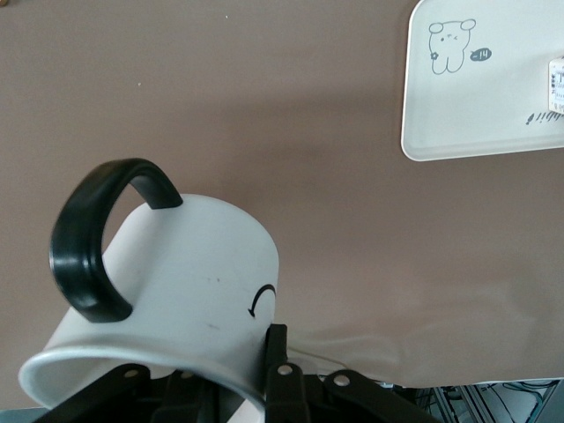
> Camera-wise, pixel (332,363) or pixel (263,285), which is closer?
pixel (263,285)
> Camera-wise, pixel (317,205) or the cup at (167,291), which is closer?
cup at (167,291)
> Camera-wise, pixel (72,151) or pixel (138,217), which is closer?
pixel (138,217)
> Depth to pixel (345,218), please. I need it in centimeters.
57.0
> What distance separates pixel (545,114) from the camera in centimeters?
49.4
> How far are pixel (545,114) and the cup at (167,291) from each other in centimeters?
58.6
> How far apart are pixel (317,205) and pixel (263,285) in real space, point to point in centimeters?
40.4
